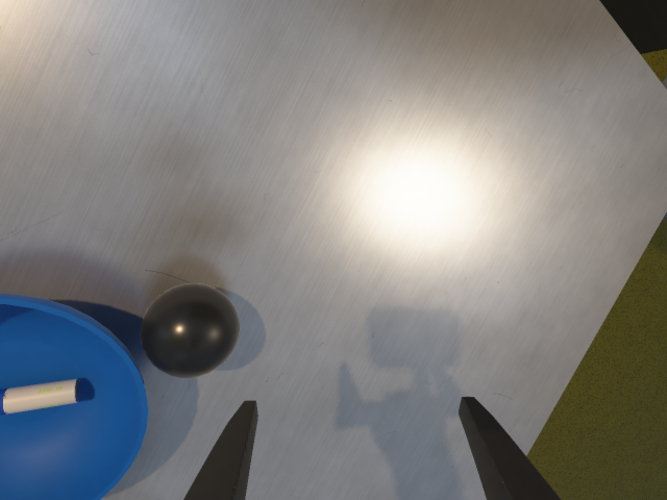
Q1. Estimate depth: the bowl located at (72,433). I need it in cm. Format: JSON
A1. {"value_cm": 24.4}

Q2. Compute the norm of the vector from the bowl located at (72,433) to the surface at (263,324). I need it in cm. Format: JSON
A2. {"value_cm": 13.6}

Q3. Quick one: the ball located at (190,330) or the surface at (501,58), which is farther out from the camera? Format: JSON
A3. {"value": "surface at (501,58)"}

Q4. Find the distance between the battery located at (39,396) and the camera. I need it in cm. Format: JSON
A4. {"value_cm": 22.3}

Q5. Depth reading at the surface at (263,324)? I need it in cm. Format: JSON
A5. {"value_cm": 28.3}

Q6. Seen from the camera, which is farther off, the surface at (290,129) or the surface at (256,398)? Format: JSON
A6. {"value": "surface at (256,398)"}

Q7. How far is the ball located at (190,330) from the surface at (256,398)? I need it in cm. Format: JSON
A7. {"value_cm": 11.5}

